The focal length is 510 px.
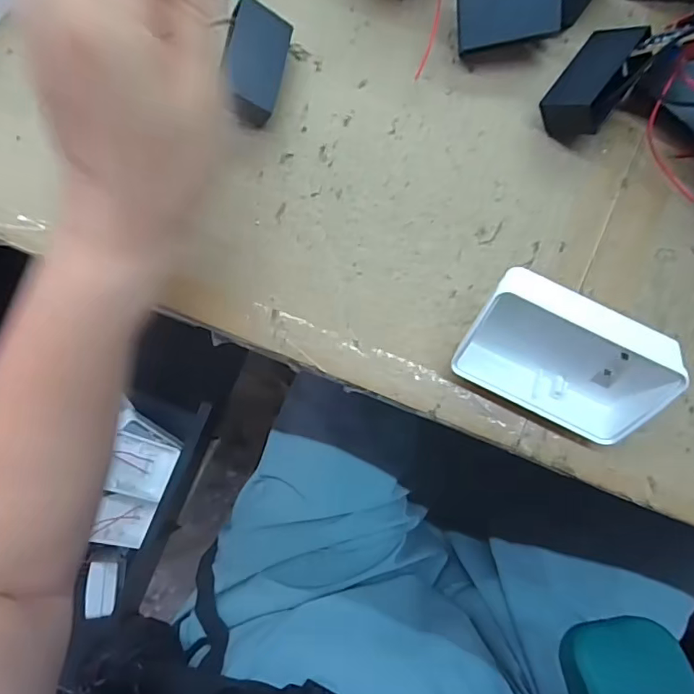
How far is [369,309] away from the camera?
27.8 centimetres

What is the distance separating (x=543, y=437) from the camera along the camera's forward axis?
0.869ft

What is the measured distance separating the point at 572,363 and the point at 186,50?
0.702 feet

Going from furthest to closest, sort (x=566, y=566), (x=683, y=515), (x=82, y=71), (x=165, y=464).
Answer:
(x=165, y=464)
(x=566, y=566)
(x=683, y=515)
(x=82, y=71)

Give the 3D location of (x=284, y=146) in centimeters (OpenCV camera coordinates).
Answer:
(-3.4, -10.4, 29.3)

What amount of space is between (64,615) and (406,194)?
28.5 cm

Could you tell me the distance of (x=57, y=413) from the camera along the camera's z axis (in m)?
0.223

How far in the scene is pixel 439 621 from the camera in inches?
15.84

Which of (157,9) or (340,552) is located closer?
(157,9)

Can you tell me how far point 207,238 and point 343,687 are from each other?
287mm

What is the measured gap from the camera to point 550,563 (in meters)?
0.461

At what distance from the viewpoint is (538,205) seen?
0.286 metres

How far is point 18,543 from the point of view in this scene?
22.5cm

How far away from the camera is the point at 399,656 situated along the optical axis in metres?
0.329

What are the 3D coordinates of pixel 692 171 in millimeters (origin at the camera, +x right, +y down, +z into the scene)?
(180, -88, 287)

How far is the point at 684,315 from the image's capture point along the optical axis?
27.4 centimetres

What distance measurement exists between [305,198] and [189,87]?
95 millimetres

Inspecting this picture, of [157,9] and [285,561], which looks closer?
[157,9]

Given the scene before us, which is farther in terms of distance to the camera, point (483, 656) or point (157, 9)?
point (483, 656)

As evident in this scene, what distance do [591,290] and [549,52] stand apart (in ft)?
0.422

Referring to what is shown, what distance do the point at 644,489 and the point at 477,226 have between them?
162mm

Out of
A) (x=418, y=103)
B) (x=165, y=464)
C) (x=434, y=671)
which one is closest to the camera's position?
(x=418, y=103)

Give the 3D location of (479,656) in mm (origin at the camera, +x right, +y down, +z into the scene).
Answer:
(106, 247, 379)
